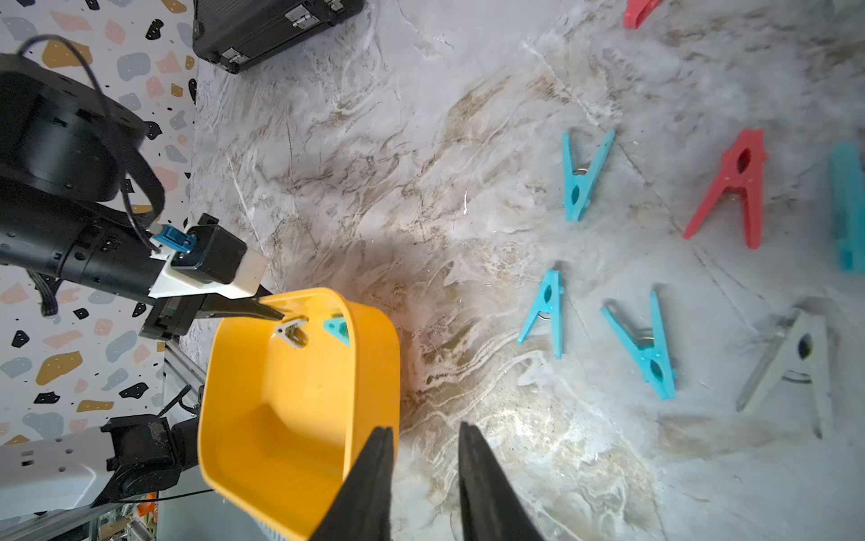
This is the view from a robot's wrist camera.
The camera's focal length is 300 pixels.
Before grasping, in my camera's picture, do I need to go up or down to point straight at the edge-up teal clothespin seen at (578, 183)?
Up
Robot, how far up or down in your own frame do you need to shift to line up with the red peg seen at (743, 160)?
Up: 6.4 cm
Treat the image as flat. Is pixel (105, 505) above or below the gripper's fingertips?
Below
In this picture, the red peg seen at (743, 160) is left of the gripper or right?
Right
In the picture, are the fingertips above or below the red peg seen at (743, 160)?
Below
